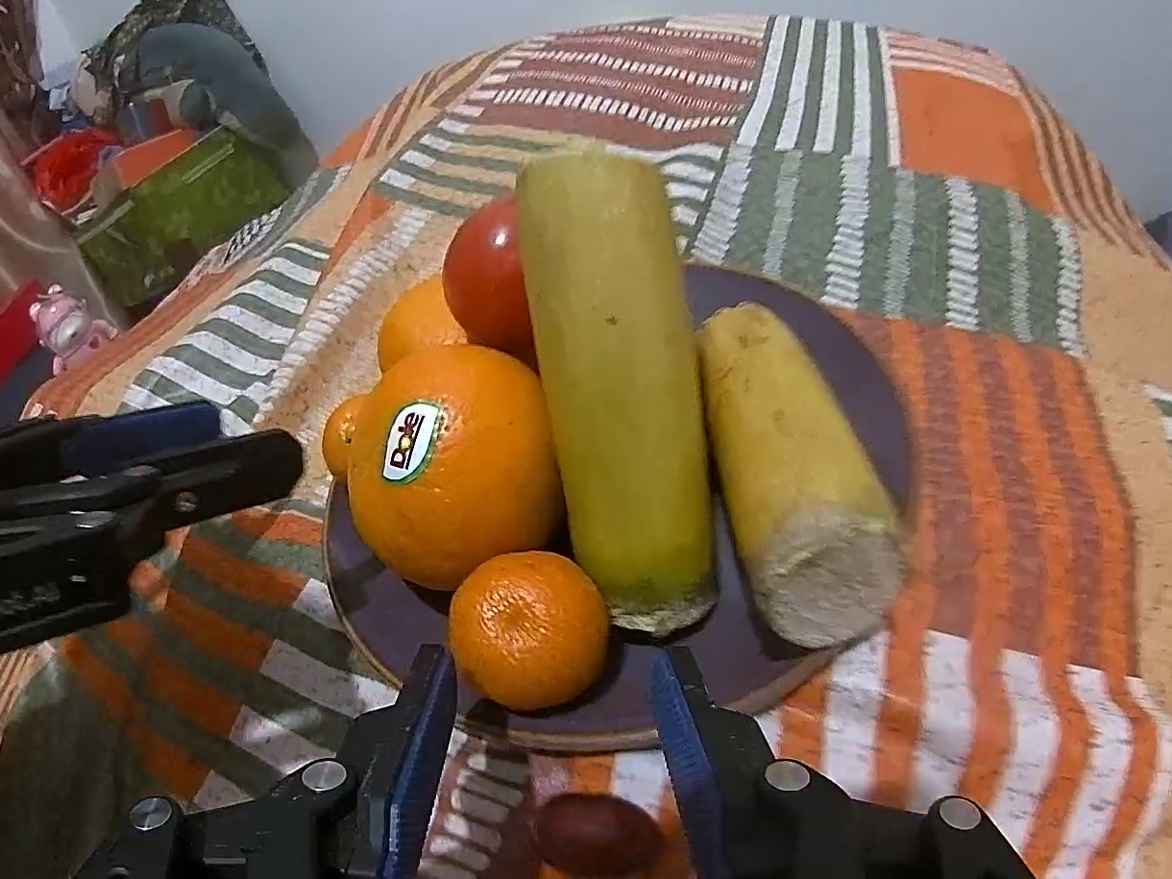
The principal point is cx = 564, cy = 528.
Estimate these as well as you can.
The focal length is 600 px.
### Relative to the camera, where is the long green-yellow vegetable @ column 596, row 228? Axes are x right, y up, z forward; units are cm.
(1.0, 6.0, 11.2)

